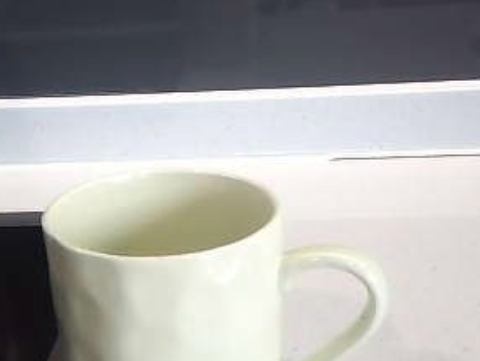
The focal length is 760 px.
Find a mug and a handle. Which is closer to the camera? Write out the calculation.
Mug: at (173, 272), depth ~ 24.2 cm
Handle: at (307, 257), depth ~ 27.1 cm
Depths: 24.2 < 27.1
Closer: mug
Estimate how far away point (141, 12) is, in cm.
59.9
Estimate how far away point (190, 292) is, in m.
0.244
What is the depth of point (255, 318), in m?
0.256
